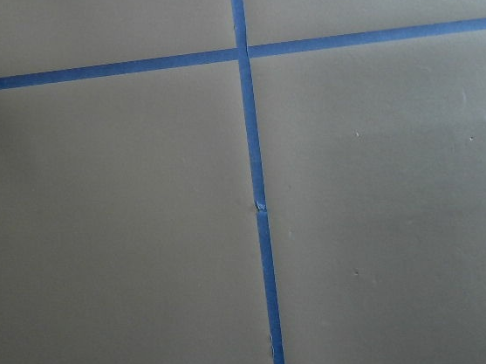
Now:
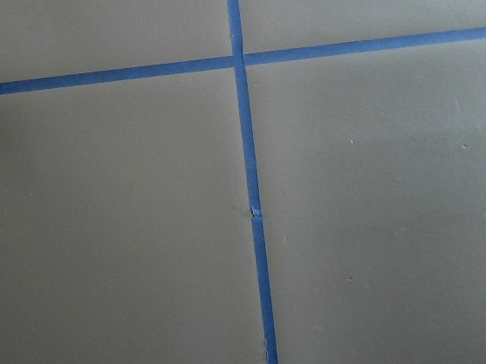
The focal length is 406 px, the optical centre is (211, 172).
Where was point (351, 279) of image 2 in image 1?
[357, 274]
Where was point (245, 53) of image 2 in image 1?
[249, 45]
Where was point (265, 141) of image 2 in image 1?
[270, 135]
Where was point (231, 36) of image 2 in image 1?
[235, 28]
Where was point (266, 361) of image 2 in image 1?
[272, 357]
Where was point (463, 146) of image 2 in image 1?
[470, 138]
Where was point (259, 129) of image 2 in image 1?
[264, 122]
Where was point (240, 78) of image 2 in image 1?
[244, 71]
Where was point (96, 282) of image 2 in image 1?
[100, 278]
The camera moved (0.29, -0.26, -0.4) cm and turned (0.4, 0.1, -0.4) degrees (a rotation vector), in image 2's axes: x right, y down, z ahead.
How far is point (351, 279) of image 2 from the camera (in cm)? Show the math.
In image 1: (357, 274)
Lens distortion: small
Corrected for the turn = (357, 274) rotated by (-0.4, -0.1, 0.4) degrees = (356, 278)
Shift in x = 356 - 351 = 5 px, too small to triangulate
Estimated depth ~ 36.5 cm
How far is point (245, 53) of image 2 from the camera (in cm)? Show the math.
In image 1: (249, 45)
Lens distortion: small
Corrected for the turn = (249, 45) rotated by (-0.4, -0.1, 0.4) degrees = (249, 48)
Shift in y = 48 - 53 = -5 px, too small to triangulate
Estimated depth ~ 35.2 cm
